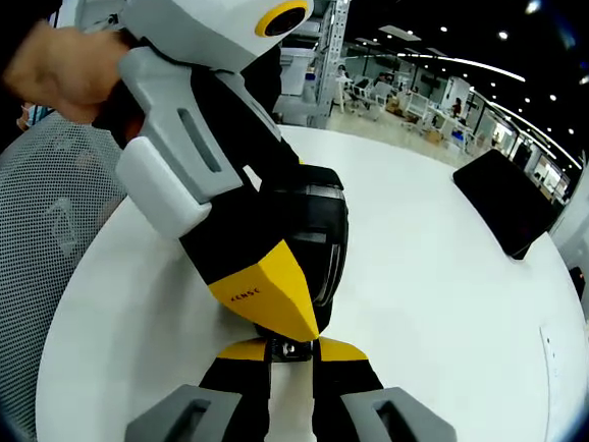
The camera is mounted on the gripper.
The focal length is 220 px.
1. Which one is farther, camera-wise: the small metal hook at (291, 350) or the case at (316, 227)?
It would be the small metal hook.
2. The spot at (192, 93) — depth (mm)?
Somewhere near 71 millimetres.
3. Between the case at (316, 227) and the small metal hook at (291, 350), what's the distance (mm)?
approx 75 millimetres
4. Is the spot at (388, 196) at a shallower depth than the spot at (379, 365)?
No.
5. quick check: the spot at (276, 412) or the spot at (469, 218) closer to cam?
The nearer one is the spot at (276, 412).
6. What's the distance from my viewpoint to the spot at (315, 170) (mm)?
Depth: 112 millimetres.
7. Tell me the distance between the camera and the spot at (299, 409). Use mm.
92 millimetres, roughly.
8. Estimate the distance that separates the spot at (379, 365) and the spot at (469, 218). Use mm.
Approximately 306 millimetres.
